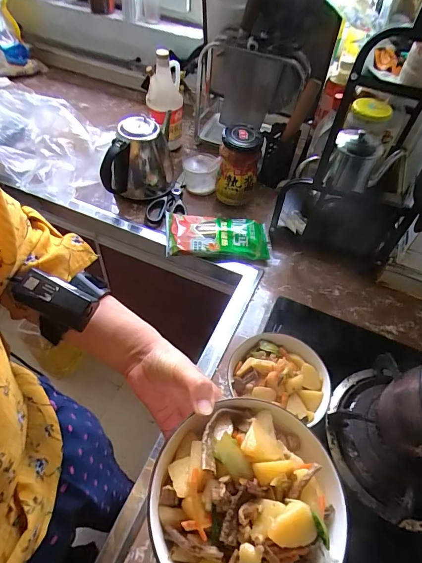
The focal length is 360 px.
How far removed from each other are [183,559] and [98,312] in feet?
0.720

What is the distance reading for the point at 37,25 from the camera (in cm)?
108.0

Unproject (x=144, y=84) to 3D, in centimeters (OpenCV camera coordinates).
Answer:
(-20.5, -60.8, 110.2)

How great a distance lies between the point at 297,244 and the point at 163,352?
46.5cm

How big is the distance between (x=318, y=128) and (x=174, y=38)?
0.549 m

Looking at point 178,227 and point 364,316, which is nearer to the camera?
point 364,316

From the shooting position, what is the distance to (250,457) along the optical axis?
0.915 ft

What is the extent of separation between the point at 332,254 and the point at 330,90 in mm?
382

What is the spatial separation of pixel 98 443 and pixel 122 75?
1.037m

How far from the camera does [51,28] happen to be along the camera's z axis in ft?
3.465

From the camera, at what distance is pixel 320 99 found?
31.68 inches

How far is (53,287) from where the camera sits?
0.319m

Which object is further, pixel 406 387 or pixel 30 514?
pixel 406 387

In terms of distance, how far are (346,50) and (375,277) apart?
1.851 ft

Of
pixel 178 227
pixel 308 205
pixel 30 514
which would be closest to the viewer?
pixel 30 514

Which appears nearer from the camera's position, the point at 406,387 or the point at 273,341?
the point at 406,387

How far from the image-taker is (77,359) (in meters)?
1.329

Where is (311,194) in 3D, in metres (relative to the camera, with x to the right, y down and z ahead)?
(0.214, -0.185, 0.757)

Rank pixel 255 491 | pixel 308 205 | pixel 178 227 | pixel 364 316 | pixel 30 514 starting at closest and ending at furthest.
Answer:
pixel 255 491 → pixel 30 514 → pixel 364 316 → pixel 178 227 → pixel 308 205

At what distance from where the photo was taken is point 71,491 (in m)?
0.381

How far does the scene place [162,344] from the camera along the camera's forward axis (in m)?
0.359

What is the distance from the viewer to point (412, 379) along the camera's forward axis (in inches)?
17.21

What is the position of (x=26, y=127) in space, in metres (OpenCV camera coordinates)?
(-0.402, -0.335, 0.775)
